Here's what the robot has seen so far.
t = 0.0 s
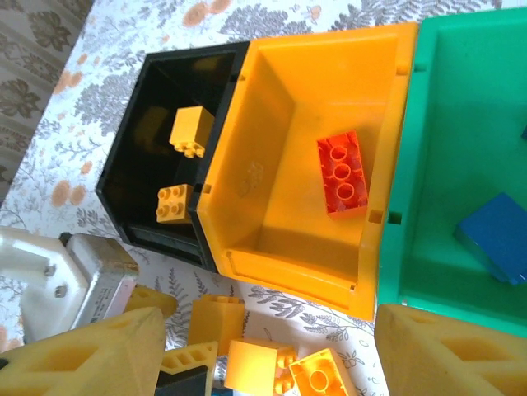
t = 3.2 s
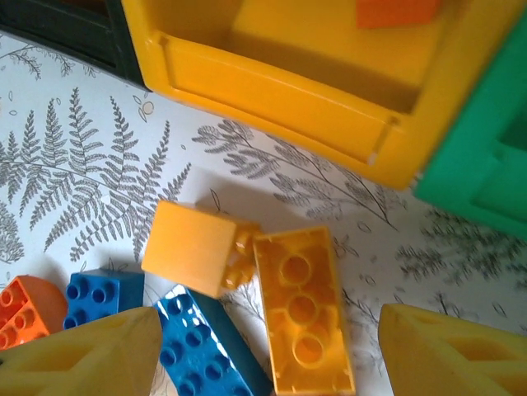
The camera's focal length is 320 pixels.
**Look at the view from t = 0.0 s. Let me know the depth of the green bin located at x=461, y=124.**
I'd estimate 9.2 in.

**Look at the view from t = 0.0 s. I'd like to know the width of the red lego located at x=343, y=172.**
Around 1.2 in, I'd say.

